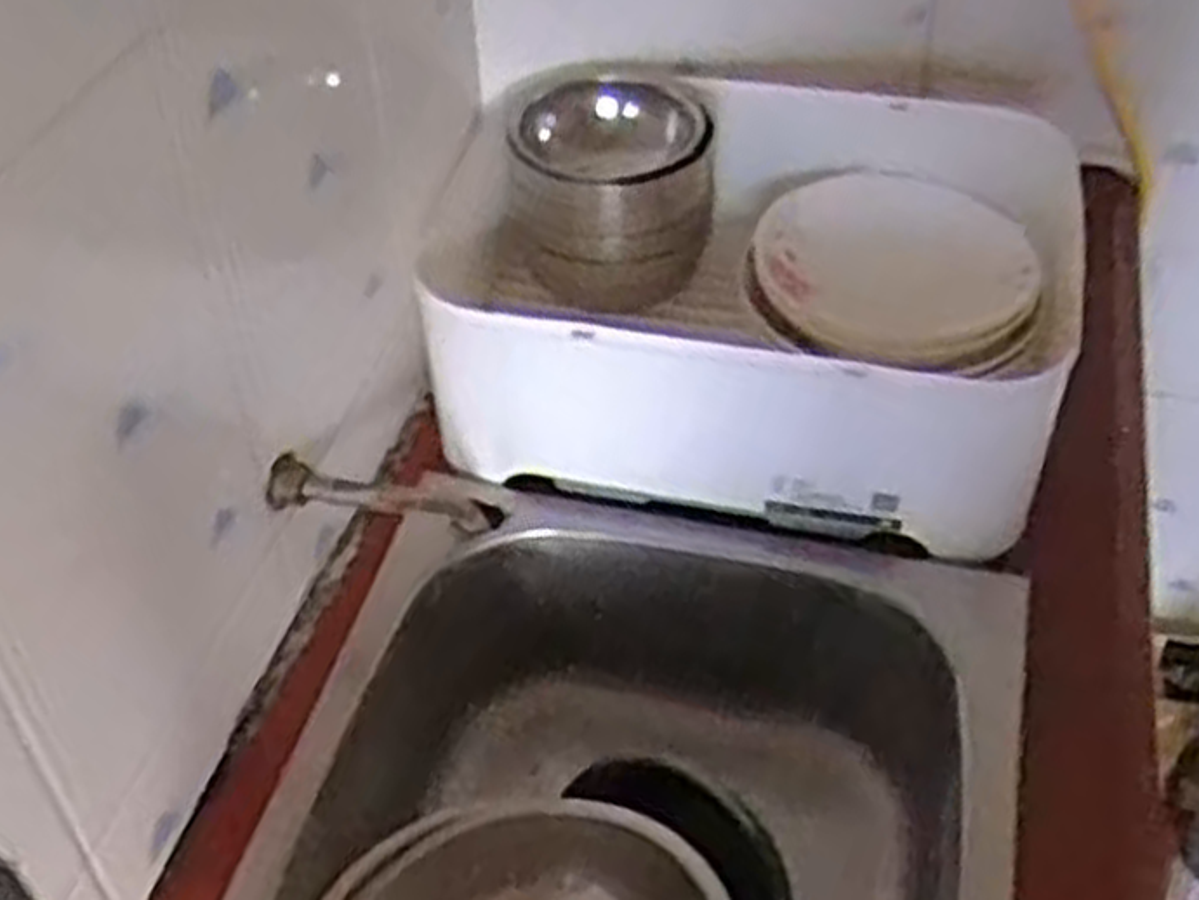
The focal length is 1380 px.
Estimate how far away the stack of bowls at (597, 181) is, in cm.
88.3
